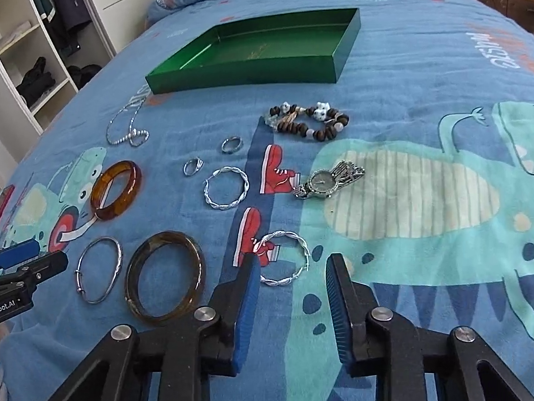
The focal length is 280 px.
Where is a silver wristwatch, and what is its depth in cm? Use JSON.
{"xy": [322, 183], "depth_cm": 21.0}
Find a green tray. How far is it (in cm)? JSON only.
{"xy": [292, 46], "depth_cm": 39.3}
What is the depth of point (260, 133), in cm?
26.1
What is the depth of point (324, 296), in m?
0.157
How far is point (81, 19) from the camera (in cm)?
100.6
